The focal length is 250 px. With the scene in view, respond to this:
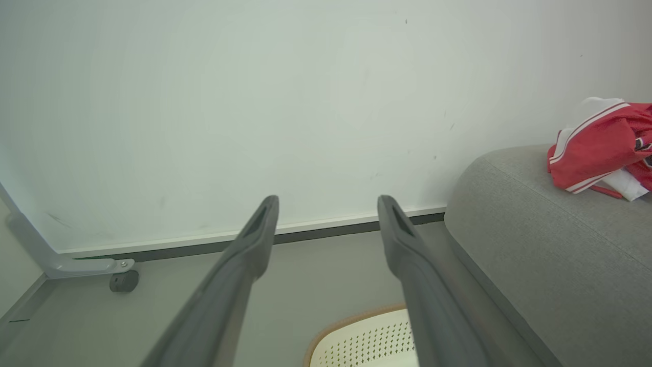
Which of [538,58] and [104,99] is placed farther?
[538,58]

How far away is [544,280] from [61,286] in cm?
112.9

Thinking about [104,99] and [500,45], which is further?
[500,45]

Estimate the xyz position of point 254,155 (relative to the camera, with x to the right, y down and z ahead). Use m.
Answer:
(-0.177, -0.070, 0.620)

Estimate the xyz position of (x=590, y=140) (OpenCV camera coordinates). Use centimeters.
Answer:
(44.1, -7.3, 38.7)

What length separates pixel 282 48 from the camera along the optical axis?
1.717ft

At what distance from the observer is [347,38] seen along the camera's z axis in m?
0.54

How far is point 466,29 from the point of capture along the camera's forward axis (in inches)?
22.60

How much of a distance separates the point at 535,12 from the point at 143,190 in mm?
1059

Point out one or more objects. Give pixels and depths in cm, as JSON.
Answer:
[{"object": "seat", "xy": [536, 256], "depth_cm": 43.4}]

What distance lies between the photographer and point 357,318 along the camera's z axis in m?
0.42

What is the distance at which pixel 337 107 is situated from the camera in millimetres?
603

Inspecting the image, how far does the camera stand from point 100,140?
20.88 inches

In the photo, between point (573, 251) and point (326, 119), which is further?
point (326, 119)

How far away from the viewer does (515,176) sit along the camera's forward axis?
0.51m

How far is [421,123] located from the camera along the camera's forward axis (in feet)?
2.19

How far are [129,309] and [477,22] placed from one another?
1083mm

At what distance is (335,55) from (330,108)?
0.380 ft
